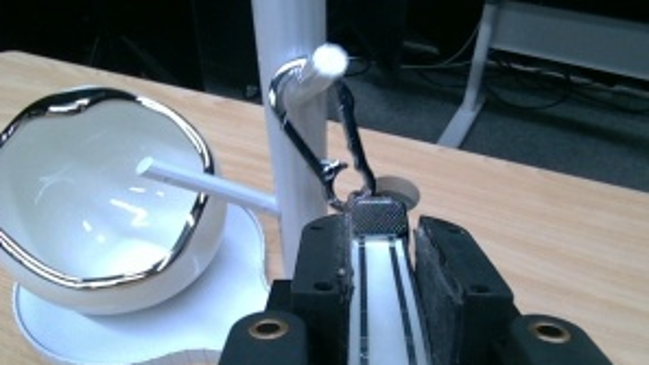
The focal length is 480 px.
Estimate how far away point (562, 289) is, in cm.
32.7
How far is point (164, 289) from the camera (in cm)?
27.0
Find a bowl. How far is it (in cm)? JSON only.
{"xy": [103, 237], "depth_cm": 31.2}
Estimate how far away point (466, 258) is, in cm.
8.8
